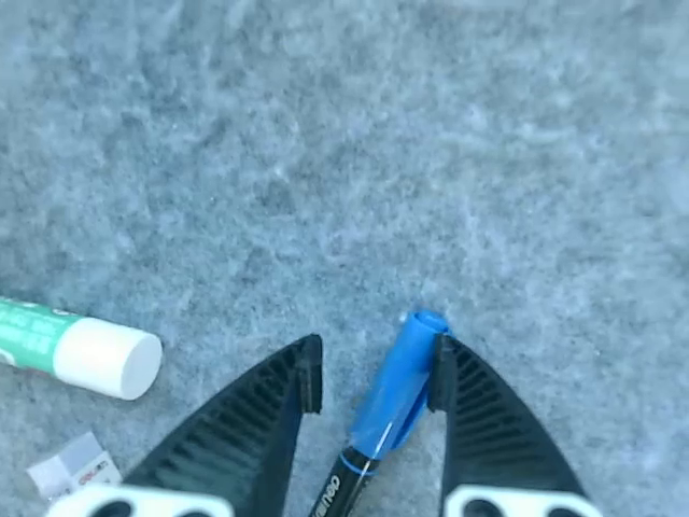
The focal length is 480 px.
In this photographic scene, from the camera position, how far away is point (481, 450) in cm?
8.8

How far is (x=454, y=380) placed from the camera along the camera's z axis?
0.361ft

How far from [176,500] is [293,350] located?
2.14 inches

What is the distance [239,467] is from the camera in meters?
0.085

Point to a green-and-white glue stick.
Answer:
(75, 349)

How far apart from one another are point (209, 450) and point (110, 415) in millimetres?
127

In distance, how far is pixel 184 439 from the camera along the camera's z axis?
9.1 cm

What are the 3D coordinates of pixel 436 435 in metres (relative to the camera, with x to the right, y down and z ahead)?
(0.027, 0.061, 0.169)

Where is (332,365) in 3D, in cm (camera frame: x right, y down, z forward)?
(-0.9, 3.8, 17.1)

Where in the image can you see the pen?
(395, 390)

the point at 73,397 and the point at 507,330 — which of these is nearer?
the point at 507,330

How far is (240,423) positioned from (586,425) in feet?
0.390

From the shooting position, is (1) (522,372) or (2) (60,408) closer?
(1) (522,372)

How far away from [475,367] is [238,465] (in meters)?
0.058

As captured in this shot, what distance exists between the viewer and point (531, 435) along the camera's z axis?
0.305 ft

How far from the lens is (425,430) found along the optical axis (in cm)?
17.0

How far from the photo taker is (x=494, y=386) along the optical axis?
109mm

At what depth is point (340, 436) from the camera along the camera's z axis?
17.6cm
